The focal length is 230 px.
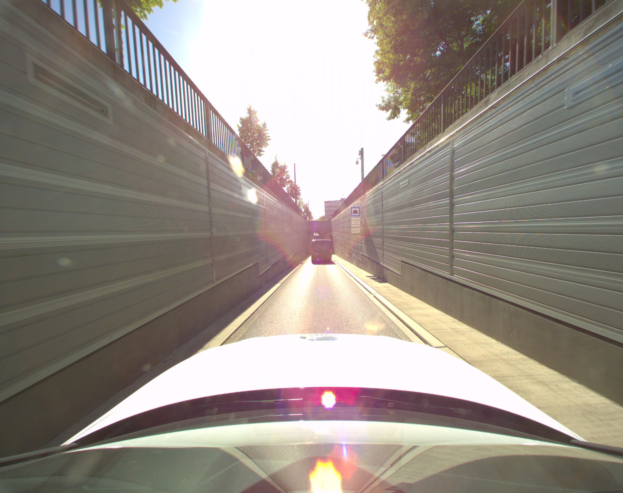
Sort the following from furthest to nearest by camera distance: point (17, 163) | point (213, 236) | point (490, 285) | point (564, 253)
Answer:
1. point (213, 236)
2. point (490, 285)
3. point (564, 253)
4. point (17, 163)

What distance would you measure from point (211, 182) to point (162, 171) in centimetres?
155

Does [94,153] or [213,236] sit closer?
[94,153]

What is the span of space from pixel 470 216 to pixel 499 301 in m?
1.46

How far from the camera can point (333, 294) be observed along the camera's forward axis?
25.5 feet

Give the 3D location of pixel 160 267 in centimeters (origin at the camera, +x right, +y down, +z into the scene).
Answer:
(-213, 31, 319)

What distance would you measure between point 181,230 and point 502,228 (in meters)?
4.84

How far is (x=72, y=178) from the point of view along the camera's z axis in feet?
6.76

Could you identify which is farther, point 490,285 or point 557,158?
point 490,285

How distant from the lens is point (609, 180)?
7.03 ft

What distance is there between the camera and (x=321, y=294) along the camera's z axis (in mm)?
7489

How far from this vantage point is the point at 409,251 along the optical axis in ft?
22.6

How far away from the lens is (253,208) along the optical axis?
7.98 meters

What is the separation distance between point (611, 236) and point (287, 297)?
6.42 metres

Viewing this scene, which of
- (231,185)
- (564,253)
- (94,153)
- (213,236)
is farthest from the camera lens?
(231,185)

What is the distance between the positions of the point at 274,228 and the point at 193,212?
7.75 meters

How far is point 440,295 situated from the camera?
5.20 m

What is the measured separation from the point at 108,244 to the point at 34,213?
66cm

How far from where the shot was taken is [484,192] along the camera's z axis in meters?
3.73

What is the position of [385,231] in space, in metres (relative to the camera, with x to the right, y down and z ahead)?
(2.78, -0.53, 9.27)

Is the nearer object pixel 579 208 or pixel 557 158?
pixel 579 208

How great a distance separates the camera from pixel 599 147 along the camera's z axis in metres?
2.19

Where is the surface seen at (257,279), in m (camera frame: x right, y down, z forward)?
(-2.03, 1.18, 8.07)
